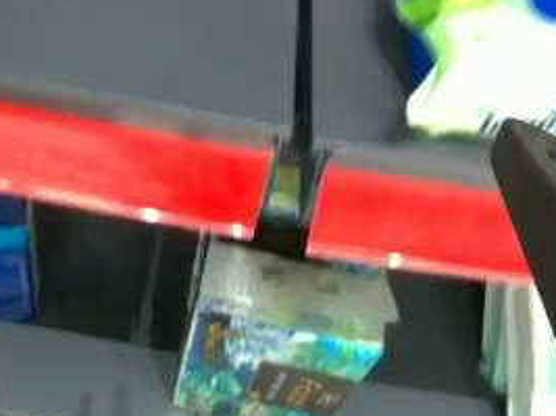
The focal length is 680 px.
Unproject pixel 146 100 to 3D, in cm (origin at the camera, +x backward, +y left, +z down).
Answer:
(-26.9, 5.3, -4.3)

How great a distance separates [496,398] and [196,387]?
1.055 feet

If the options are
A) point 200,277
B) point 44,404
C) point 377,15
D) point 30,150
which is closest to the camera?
point 30,150

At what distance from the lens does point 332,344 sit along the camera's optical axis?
50.0cm

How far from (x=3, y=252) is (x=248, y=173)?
1.211 feet

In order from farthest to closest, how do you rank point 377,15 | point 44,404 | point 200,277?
point 44,404 > point 200,277 > point 377,15

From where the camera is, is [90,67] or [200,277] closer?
[90,67]

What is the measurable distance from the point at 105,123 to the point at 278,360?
0.317m

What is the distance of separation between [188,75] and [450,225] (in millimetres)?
126

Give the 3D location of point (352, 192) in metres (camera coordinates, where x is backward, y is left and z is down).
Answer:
(-0.285, -0.029, -0.007)

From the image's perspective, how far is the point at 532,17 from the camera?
0.285 metres

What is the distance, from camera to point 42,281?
68.2 centimetres

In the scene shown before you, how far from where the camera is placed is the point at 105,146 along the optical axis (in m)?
0.264

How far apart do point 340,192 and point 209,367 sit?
1.055 ft

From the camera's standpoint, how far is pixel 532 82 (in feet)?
0.920

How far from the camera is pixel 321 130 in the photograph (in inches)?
11.38

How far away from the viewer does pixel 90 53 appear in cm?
28.1

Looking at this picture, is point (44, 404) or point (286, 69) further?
point (44, 404)

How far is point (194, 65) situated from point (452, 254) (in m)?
0.136

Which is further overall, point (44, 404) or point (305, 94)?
point (44, 404)

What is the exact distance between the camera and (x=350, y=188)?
11.19 inches

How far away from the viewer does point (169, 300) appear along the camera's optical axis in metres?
0.708

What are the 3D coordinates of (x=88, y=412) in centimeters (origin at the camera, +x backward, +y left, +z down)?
(-62.8, 17.8, 19.2)
